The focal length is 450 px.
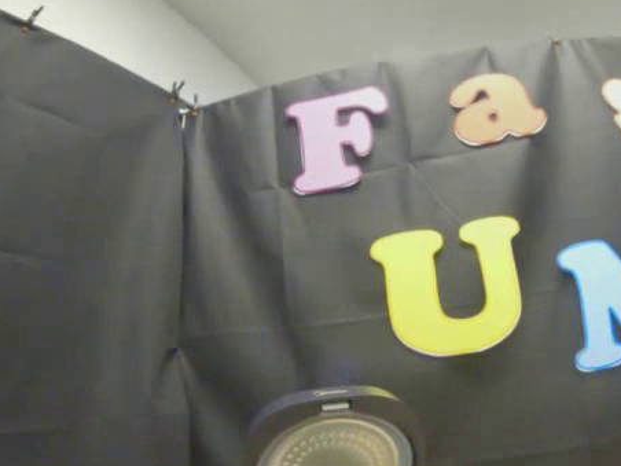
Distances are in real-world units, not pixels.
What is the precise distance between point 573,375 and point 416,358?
0.36 meters

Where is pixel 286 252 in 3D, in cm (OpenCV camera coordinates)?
(-6.2, 5.6, 112.4)

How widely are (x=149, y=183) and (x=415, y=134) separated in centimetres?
77.6

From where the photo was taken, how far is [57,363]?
78.1cm

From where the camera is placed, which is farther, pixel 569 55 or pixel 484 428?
pixel 569 55

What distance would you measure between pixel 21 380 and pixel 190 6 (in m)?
2.75

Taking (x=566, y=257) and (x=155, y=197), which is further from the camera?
(x=155, y=197)

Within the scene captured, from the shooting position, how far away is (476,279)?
93.3 centimetres

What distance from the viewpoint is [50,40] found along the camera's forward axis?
39.50 inches

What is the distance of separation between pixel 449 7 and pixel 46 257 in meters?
2.80

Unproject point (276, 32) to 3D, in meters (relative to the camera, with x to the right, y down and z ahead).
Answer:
(-0.236, -1.660, 2.875)

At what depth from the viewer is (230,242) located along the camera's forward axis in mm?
1194

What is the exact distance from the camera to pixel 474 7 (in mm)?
2393

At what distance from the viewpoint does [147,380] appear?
0.98 m

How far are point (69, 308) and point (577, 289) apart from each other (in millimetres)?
1140

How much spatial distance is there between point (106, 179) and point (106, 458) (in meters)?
0.81

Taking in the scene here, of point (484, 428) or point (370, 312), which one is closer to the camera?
point (484, 428)

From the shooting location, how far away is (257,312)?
1.08 m

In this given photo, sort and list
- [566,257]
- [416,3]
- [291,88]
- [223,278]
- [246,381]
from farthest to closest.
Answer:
[416,3] → [291,88] → [223,278] → [246,381] → [566,257]

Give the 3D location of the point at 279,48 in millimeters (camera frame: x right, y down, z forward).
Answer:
(-228, -1597, 3067)

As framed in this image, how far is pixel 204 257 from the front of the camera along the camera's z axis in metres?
1.19

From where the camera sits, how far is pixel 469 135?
108.5 centimetres

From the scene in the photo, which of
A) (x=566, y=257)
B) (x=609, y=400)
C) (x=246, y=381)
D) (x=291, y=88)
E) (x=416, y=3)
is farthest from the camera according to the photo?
(x=416, y=3)
